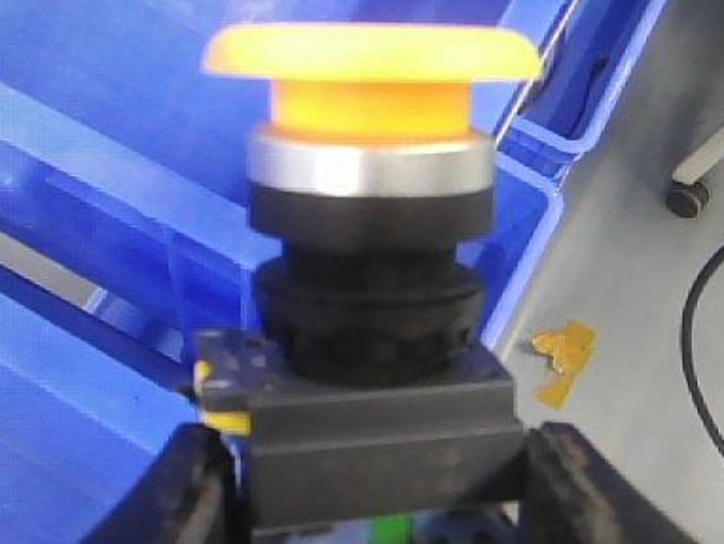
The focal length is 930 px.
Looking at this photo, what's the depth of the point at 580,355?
127.2 centimetres.
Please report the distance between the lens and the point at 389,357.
11.5 centimetres.
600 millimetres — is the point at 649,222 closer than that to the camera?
No.
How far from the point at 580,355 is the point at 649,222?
23.9 centimetres.
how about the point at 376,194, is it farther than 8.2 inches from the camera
No.
